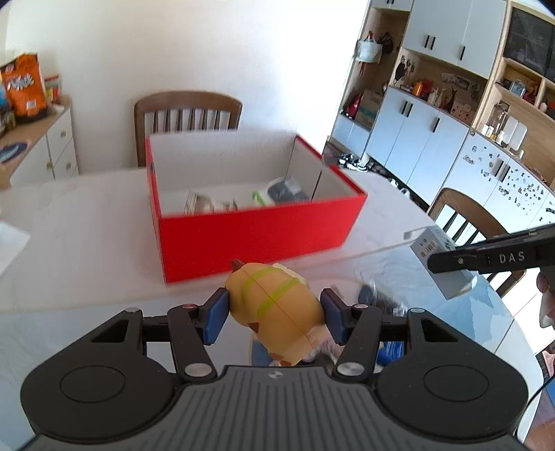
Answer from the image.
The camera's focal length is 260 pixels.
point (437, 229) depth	23.0 centimeters.
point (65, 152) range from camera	71.3 centimeters.
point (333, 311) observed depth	11.6 centimeters.
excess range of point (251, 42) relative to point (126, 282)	59.9 centimeters.
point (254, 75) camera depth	99.7 centimeters.
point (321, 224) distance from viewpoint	34.5 centimeters.
